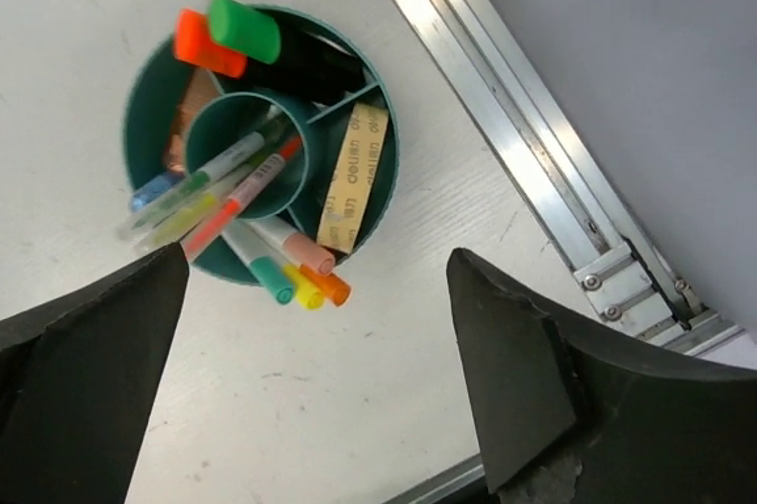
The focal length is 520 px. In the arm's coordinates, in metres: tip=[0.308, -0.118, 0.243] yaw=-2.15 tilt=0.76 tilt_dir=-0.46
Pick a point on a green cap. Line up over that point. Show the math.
Green cap: at (245, 26)
Going straight down, the gripper lands at: (347, 207)
Gap right in the picture ≈ -0.051 m
Gap up in the picture ≈ 0.085 m
Picture right, in the arm's axes = (cos(yaw), sin(yaw)) = (cos(-2.15), sin(-2.15)) = (-0.547, -0.837)
Picture up, in the arm's axes = (-sin(yaw), cos(yaw)) = (0.837, -0.547)
Move = gap right × picture right + gap up × picture up = -0.051 × (-0.547, -0.837) + 0.085 × (0.837, -0.547) = (0.099, -0.004) m
New position = tip + move = (0.308, -0.118) + (0.099, -0.004) = (0.407, -0.122) m
Distance to move = √(0.099² + (-0.004)²) = 0.099 m
Lined up before the move (within 0.02 m)? 0.099 ≥ 0.02, so no
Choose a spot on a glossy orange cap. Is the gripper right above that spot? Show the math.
Glossy orange cap: at (206, 43)
Going straight down, the gripper lands at: (347, 207)
Gap right in the picture ≈ -0.071 m
Gap up in the picture ≈ 0.077 m
Picture right, in the arm's axes = (cos(yaw), sin(yaw)) = (cos(-2.15), sin(-2.15)) = (-0.547, -0.837)
Picture up, in the arm's axes = (-sin(yaw), cos(yaw)) = (0.837, -0.547)
Move = gap right × picture right + gap up × picture up = -0.071 × (-0.547, -0.837) + 0.077 × (0.837, -0.547) = (0.103, 0.017) m
New position = tip + move = (0.308, -0.118) + (0.103, 0.017) = (0.411, -0.101) m
Distance to move = √(0.103² + 0.017²) = 0.104 m
Lined up (within 0.02 m)? 0.104 ≥ 0.02, so no
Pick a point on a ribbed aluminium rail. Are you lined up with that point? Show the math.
Ribbed aluminium rail: at (495, 103)
Going straight down, the gripper lands at: (347, 207)
Gap right in the picture ≈ 0.091 m
Gap up in the picture ≈ 0.056 m
Picture right, in the arm's axes = (cos(yaw), sin(yaw)) = (cos(-2.15), sin(-2.15)) = (-0.547, -0.837)
Picture up, in the arm's axes = (-sin(yaw), cos(yaw)) = (0.837, -0.547)
Move = gap right × picture right + gap up × picture up = 0.091 × (-0.547, -0.837) + 0.056 × (0.837, -0.547) = (-0.003, -0.107) m
New position = tip + move = (0.308, -0.118) + (-0.003, -0.107) = (0.305, -0.225) m
Distance to move = √((-0.003)² + (-0.107)²) = 0.107 m
Lined up (within 0.02 m)? 0.107 ≥ 0.02, so no
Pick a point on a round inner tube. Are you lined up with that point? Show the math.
Round inner tube: at (209, 122)
Going straight down, the gripper lands at: (347, 207)
Gap right in the picture ≈ -0.072 m
Gap up in the picture ≈ 0.039 m
Picture right, in the arm's axes = (cos(yaw), sin(yaw)) = (cos(-2.15), sin(-2.15)) = (-0.547, -0.837)
Picture up, in the arm's axes = (-sin(yaw), cos(yaw)) = (0.837, -0.547)
Move = gap right × picture right + gap up × picture up = -0.072 × (-0.547, -0.837) + 0.039 × (0.837, -0.547) = (0.072, 0.039) m
New position = tip + move = (0.308, -0.118) + (0.072, 0.039) = (0.380, -0.079) m
Distance to move = √(0.072² + 0.039²) = 0.082 m
Lined up (within 0.02 m)? 0.082 ≥ 0.02, so no
